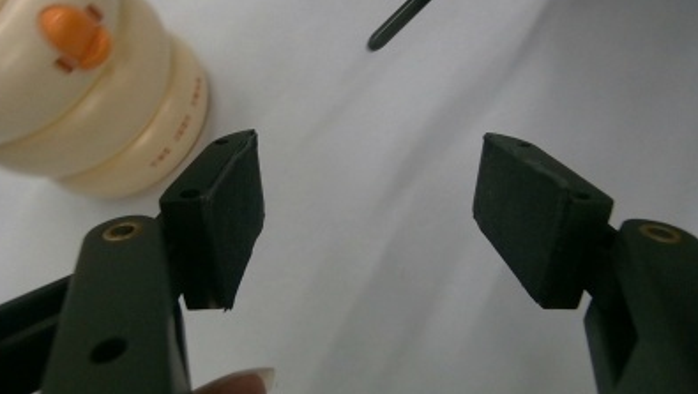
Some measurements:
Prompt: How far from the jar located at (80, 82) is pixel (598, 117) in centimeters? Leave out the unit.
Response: 21.2

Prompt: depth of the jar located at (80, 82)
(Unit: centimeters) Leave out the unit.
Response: 14.1

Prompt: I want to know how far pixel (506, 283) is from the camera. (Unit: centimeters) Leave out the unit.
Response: 15.6

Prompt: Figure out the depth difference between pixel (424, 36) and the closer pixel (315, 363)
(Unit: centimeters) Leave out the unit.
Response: 3.8

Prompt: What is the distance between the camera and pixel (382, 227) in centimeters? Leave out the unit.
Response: 17.6

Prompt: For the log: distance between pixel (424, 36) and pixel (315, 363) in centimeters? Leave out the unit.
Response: 16.9

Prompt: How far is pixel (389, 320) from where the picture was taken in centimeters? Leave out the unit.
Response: 16.2

